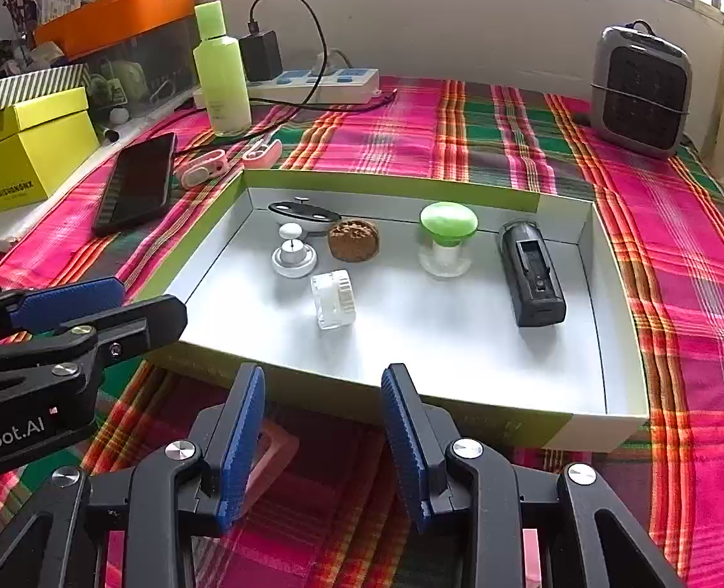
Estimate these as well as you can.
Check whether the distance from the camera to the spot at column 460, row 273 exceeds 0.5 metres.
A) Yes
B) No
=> B) No
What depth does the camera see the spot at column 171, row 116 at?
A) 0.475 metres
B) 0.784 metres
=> A) 0.475 metres
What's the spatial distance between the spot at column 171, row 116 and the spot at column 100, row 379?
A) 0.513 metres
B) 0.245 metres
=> A) 0.513 metres
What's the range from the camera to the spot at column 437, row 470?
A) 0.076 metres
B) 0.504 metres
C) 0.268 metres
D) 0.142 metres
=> A) 0.076 metres
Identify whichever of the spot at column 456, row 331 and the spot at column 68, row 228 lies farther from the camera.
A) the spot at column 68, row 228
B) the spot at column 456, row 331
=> A) the spot at column 68, row 228
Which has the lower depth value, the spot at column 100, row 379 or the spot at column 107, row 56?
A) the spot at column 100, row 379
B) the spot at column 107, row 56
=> A) the spot at column 100, row 379
